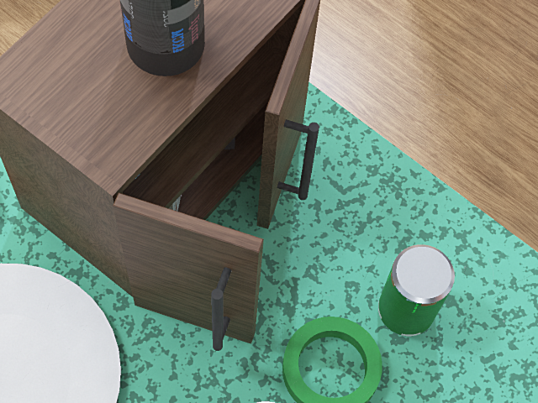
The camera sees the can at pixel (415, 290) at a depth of 1.15m.
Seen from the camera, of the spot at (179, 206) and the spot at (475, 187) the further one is the spot at (475, 187).
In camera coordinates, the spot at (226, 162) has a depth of 1.33m.
